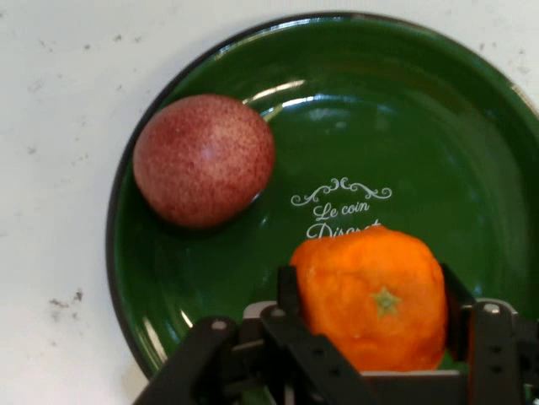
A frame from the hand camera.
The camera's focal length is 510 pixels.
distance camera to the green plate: 11.2 inches.
